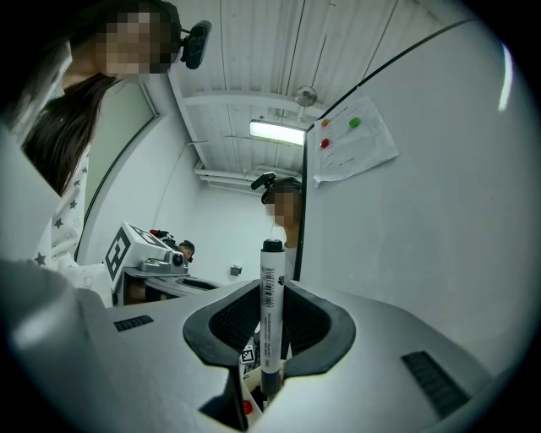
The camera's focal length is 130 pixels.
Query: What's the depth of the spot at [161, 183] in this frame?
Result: about 1.39 metres
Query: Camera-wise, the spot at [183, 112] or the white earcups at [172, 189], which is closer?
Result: no white earcups in this image
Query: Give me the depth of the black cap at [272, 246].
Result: about 0.09 metres
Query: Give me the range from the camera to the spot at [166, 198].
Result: about 1.54 metres
